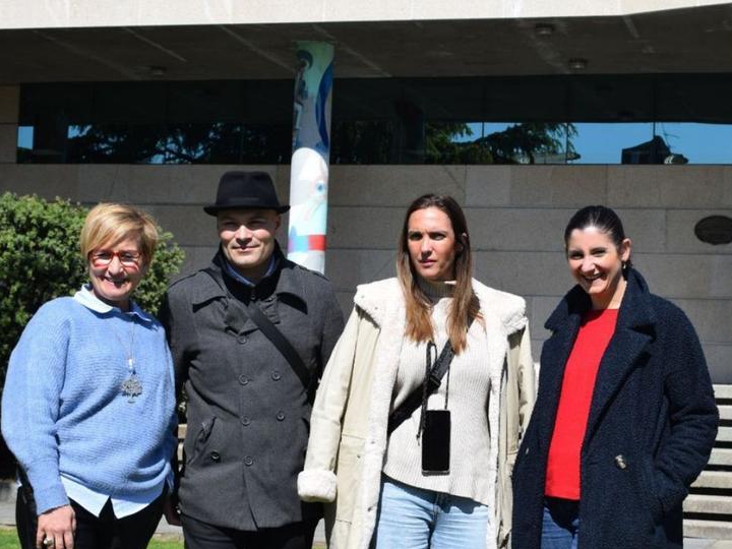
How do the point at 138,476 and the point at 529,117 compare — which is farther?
the point at 529,117

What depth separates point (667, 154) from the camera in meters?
18.6

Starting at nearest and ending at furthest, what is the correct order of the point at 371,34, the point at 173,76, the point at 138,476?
the point at 138,476 < the point at 371,34 < the point at 173,76

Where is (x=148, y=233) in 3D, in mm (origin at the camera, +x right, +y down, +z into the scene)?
(-717, -136, 5010)

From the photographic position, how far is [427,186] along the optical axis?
1950 centimetres

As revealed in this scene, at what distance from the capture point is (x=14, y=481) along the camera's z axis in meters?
14.4

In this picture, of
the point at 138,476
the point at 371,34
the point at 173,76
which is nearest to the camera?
the point at 138,476

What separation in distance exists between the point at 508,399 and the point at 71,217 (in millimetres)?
10617

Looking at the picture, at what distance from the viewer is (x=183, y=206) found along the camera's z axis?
20356 mm

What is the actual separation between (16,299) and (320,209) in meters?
4.27

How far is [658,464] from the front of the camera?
474 cm

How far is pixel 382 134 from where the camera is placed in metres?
19.7

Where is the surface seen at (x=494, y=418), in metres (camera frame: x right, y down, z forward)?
(0.42, 0.47, 4.94)

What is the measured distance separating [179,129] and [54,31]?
10.8ft

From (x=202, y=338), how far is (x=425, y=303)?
2.59 ft

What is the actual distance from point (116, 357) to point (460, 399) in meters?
1.12

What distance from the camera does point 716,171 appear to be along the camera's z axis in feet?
60.1

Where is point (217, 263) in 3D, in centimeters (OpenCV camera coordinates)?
(-52, -4, 533)

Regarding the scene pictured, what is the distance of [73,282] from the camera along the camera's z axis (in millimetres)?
14762

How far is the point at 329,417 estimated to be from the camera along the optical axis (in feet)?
16.1

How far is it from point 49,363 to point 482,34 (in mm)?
12529

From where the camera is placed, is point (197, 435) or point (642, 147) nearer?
point (197, 435)

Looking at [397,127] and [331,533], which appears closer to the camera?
[331,533]
